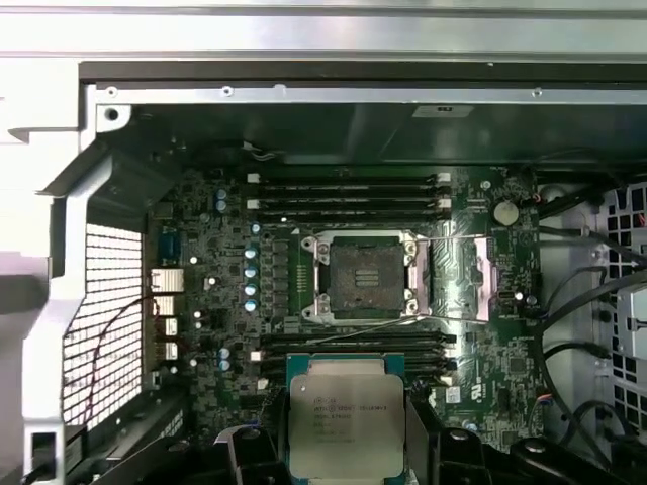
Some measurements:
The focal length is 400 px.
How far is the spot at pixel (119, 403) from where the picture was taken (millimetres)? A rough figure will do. I'd say 245mm.
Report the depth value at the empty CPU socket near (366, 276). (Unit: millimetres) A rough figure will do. I'd say 320mm.
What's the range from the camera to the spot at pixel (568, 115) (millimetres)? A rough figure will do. Looks like 199mm.
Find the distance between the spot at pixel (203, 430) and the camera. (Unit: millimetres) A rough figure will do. Estimated at 314mm.
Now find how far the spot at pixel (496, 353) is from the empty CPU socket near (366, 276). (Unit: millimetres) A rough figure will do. The distance is about 123mm.
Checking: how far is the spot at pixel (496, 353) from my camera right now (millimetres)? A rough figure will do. That's 323mm.
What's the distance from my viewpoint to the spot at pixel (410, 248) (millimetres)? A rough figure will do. Close to 319mm.
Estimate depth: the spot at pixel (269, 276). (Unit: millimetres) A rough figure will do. The camera is 320mm from the spot at pixel (269, 276).
